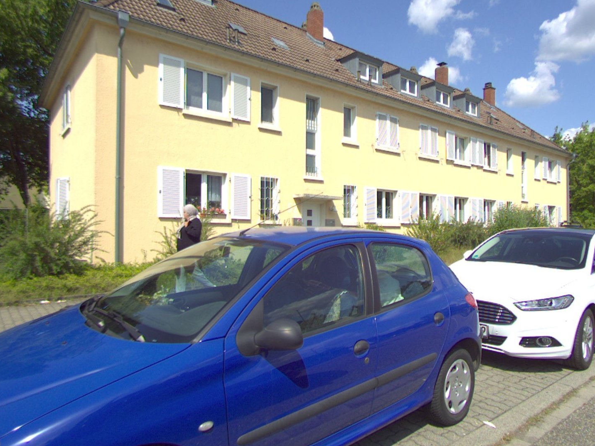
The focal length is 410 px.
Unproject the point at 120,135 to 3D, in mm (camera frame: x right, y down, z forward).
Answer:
(-4437, -2111, 10411)

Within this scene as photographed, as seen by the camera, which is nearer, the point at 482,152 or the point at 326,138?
the point at 326,138

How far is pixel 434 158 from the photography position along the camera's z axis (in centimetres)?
1834

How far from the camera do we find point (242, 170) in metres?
12.6

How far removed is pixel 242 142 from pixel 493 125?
15712mm

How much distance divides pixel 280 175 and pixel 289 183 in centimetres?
45

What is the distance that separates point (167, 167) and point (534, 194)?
21961mm

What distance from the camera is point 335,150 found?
14808 mm

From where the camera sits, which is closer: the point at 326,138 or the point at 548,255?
the point at 548,255

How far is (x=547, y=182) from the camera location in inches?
998

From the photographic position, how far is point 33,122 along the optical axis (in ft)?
60.8

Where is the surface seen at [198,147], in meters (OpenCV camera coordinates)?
(-2.80, -2.07, 11.72)

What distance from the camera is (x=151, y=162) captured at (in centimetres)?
1091

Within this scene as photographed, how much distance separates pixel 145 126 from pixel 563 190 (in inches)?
1054

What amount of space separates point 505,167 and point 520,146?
2.16 metres

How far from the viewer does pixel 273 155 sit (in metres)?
13.2

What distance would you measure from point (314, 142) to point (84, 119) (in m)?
7.16

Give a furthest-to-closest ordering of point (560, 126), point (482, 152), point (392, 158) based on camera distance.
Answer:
point (560, 126)
point (482, 152)
point (392, 158)

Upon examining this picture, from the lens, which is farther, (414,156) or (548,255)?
(414,156)

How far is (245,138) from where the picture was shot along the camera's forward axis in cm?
1261

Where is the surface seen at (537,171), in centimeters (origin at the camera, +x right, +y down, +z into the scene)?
(1464, -299, 2492)

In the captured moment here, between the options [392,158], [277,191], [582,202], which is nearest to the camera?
[277,191]

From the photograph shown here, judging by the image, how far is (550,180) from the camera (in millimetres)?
25678
